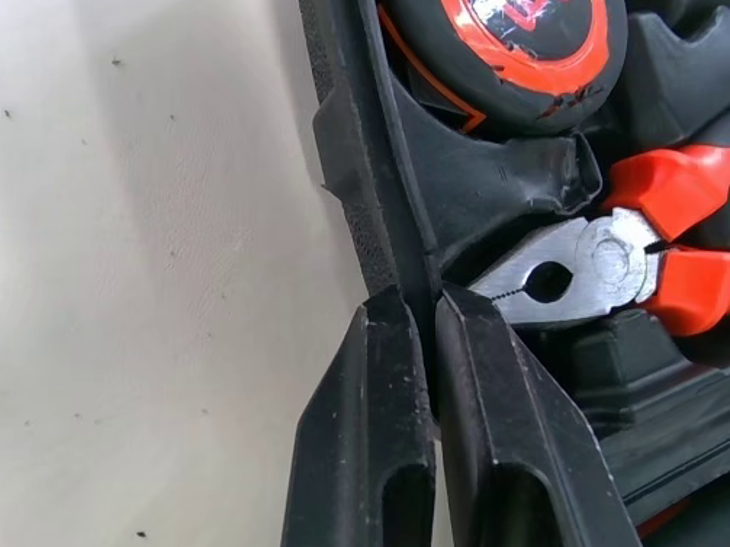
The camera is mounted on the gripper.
Measured from the camera, the farther of the spot at (412, 451) and the spot at (646, 19) is the spot at (646, 19).
Between the spot at (154, 19) and the pliers at (679, 250), the distance is 0.12 metres.
The estimated depth of the pliers at (679, 250) from the camera is 0.12 metres.
From where the picture was taken, the spot at (22, 87) is about 0.10 metres away.
Seen from the camera, the spot at (154, 19) lies at a depth of 0.11 metres.
From the spot at (412, 451) to the spot at (73, 32) it is 0.10 metres.
The range from the camera to the spot at (129, 325) is 0.11 metres.
